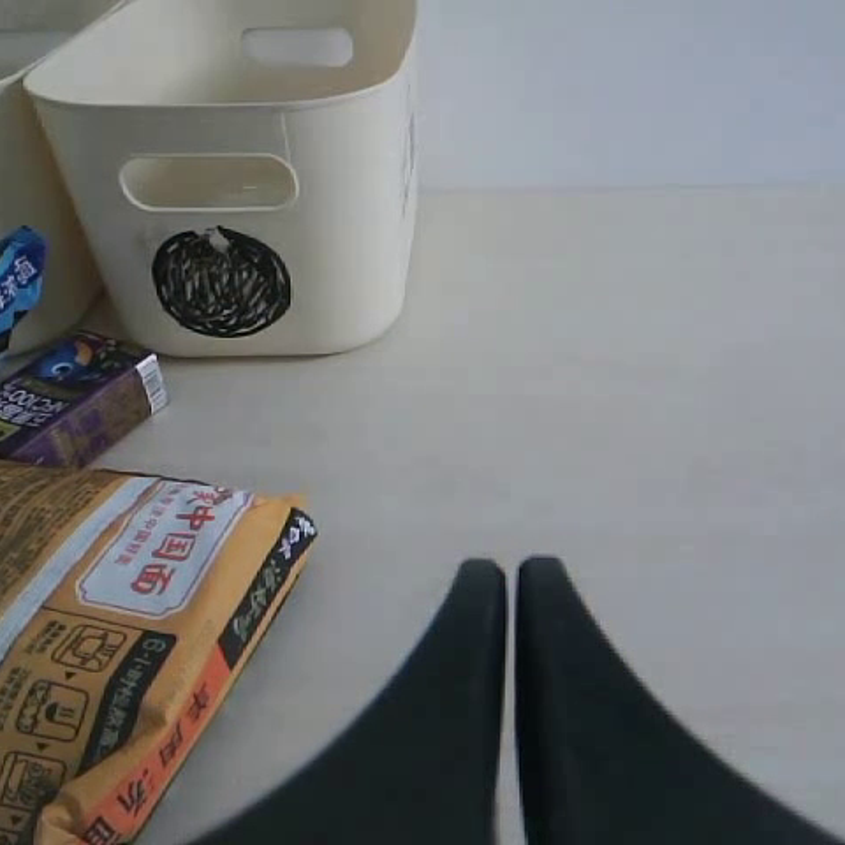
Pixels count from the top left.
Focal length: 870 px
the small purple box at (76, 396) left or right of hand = Left.
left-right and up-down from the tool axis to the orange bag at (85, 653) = 13.1 cm to the left and 9.7 cm down.
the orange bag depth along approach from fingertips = 12.1 cm.
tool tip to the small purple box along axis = 27.3 cm.
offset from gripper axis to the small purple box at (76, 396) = 20.0 cm to the left and 7.2 cm down.
